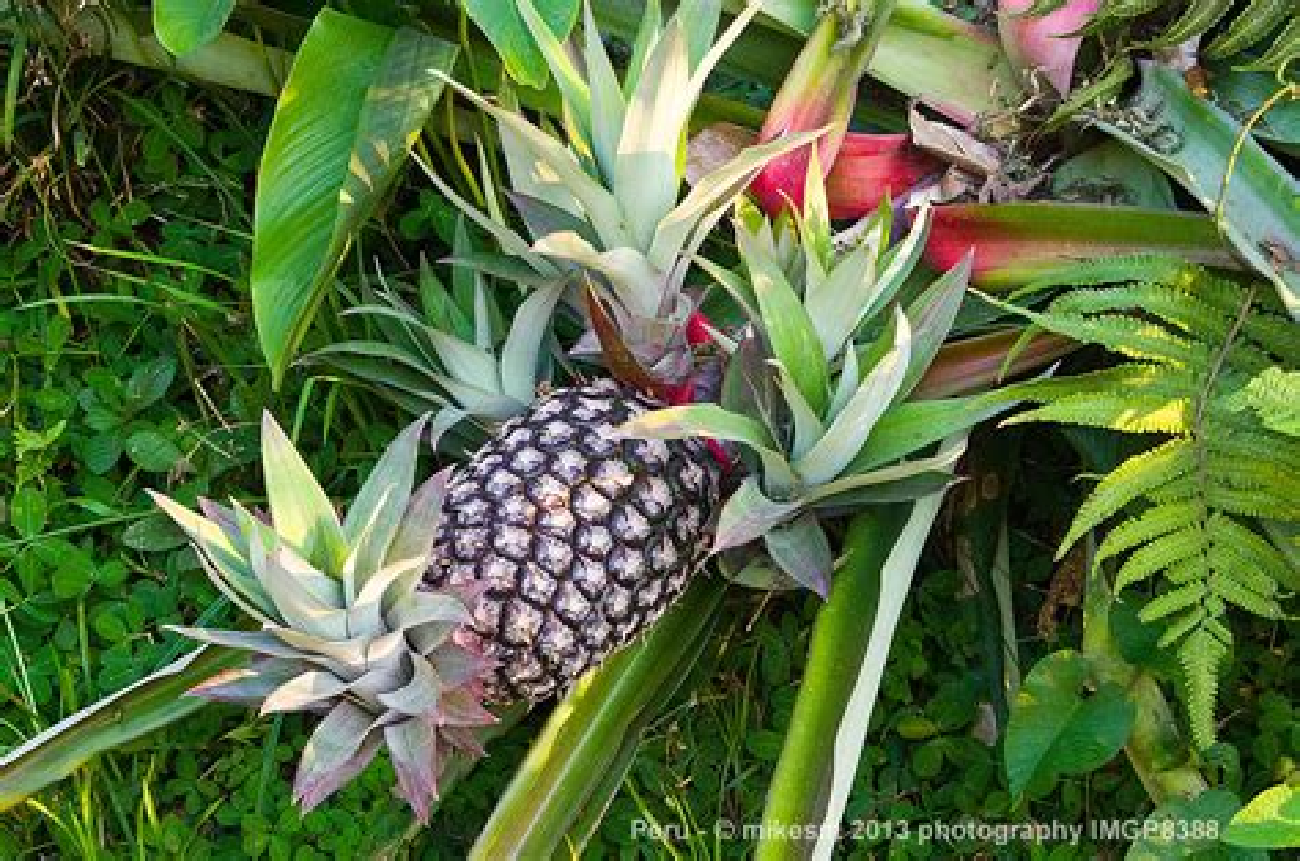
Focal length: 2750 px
Distance between the banana-like leaf at (333,163) and point (1194,404) please
Give it in meters.
Answer:
roughly 0.43 m
What's the additional depth of point (267,15) compared with the ripe pineapple fruit at (571,536) in meters?
Answer:
I'd say 0.25 m.
Along the viewing direction, how far away is the small pineapple crown at (818,377) in meters?
Answer:
The small pineapple crown at (818,377) sits about 1.24 m away.
Is it more than 0.7 m from the camera to point (560,508)? (yes/no)
Answer:
Yes.
